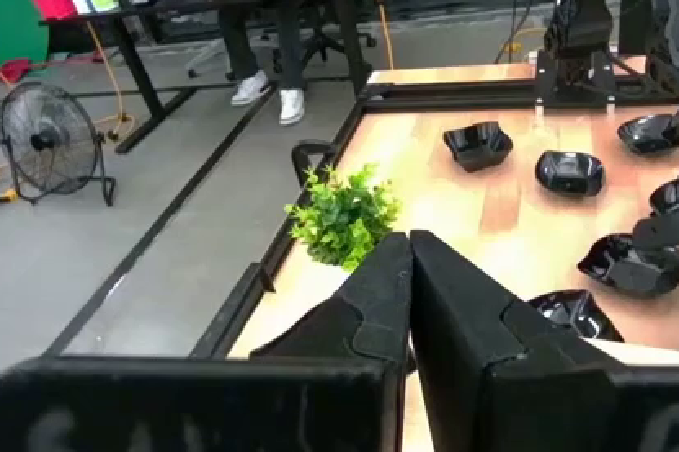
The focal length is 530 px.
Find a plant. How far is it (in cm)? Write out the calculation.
Pixel: (348, 216)
Edge pixels: (307, 245), (368, 181)
Apparent span = √((368 − 307)² + (245 − 181)²) = 88 px
Real span ≈ 9.3 cm
Distance = focal length × real span / apparent span = 530 × 9.3 / 88 = 56.0 cm
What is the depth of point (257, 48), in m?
3.32
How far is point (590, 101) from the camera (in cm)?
84.6
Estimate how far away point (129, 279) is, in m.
1.83
